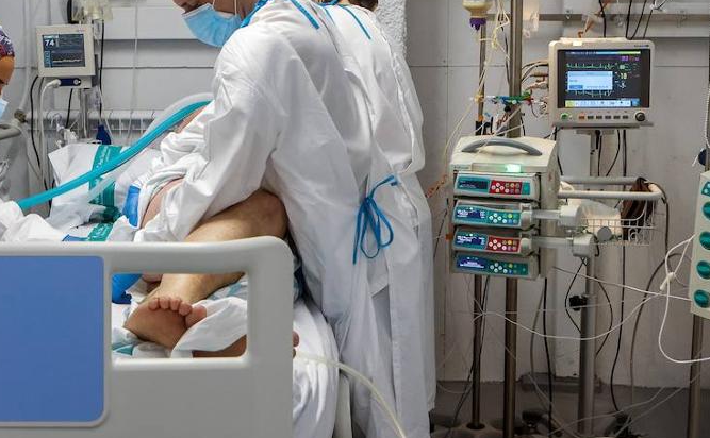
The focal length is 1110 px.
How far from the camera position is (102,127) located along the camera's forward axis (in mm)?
3981

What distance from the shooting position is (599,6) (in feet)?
13.2

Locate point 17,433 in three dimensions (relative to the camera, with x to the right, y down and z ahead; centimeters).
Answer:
(-44, 28, 140)

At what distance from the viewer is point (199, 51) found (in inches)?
160

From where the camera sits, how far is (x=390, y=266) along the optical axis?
2298 mm

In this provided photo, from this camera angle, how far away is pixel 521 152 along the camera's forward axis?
2.69 metres

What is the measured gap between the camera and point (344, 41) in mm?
2614

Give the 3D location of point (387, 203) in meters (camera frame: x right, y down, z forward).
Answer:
(0.07, -0.03, 2.36)

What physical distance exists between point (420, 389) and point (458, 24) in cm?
214

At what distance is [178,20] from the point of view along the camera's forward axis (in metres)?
3.98

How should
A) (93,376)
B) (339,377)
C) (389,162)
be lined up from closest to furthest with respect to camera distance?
(93,376)
(339,377)
(389,162)

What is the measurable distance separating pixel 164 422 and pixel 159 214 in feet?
3.01

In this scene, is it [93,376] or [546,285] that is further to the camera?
[546,285]

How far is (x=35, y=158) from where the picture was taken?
4.11m

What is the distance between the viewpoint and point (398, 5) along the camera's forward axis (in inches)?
148

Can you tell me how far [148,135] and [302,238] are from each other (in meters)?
1.18

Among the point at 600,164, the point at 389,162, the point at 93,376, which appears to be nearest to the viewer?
the point at 93,376

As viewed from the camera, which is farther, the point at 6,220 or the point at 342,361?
the point at 6,220

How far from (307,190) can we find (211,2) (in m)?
0.55

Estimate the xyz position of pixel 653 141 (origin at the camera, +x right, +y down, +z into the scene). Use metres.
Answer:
(1.07, -0.28, 4.15)

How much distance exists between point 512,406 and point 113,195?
1407 millimetres

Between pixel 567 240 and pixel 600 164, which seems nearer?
pixel 567 240

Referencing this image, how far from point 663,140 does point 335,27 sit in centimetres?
204
